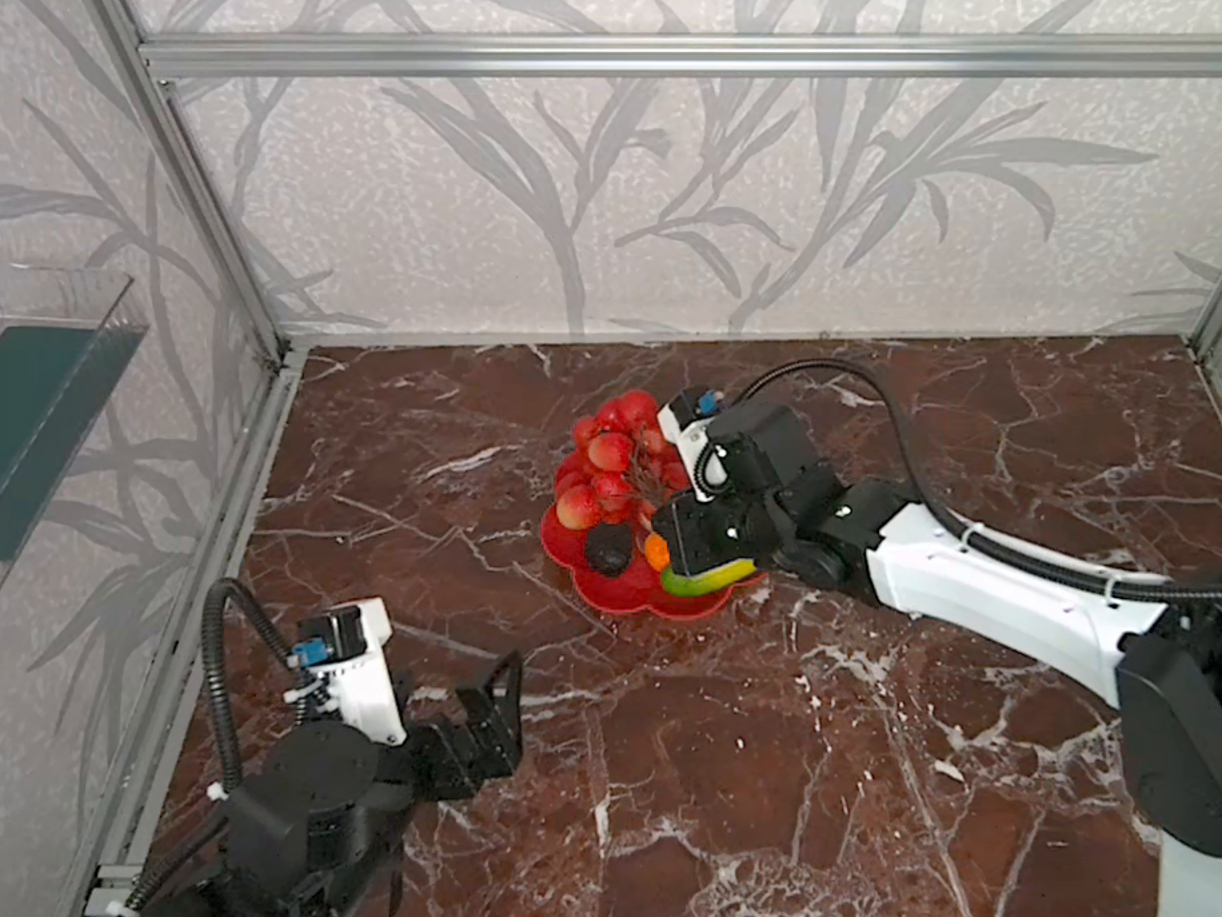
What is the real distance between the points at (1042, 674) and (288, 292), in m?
0.971
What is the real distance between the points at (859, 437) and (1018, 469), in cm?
18.2
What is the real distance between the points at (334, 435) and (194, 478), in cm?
15.8
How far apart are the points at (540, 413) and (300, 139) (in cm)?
39.6
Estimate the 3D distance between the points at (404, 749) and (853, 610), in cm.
51.3
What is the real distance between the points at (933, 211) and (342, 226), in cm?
68.7
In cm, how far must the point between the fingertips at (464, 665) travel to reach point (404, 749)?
10.8
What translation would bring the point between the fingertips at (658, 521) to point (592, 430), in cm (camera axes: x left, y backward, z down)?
6.5, -5.0, -8.2
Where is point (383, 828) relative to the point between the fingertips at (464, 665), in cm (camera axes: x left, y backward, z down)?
1.5, 13.9, 6.2
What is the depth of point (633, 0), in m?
0.943
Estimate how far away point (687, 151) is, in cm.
107.6
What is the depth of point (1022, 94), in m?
1.030
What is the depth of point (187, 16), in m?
0.944
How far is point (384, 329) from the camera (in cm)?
126.5
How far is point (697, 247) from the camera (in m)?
1.178
